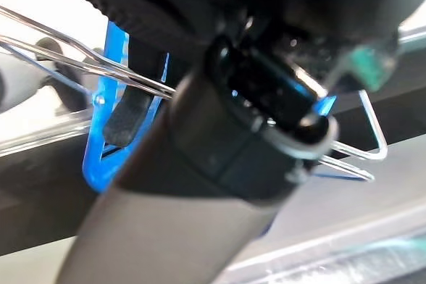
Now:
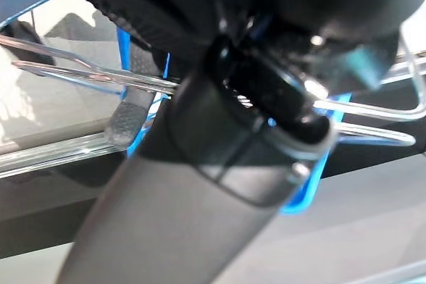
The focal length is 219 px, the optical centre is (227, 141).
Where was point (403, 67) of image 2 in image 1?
hidden
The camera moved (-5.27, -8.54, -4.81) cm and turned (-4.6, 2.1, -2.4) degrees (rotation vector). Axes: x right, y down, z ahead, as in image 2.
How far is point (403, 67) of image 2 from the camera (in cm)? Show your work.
In image 1: hidden, so can't triangulate
Depth by eye ~ 54.2 cm
